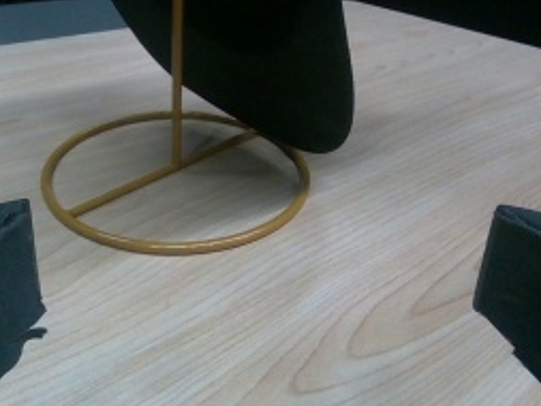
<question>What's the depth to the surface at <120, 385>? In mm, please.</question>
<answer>Roughly 156 mm.</answer>
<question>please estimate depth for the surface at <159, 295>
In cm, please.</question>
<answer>Roughly 19.4 cm.</answer>
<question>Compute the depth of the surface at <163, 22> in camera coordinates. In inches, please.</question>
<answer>Roughly 9.7 in.</answer>
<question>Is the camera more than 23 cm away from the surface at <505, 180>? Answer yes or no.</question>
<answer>Yes.</answer>
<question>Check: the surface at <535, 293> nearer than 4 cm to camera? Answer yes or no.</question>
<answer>No.</answer>
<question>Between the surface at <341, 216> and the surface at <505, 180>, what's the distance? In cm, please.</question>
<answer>Roughly 12.1 cm.</answer>
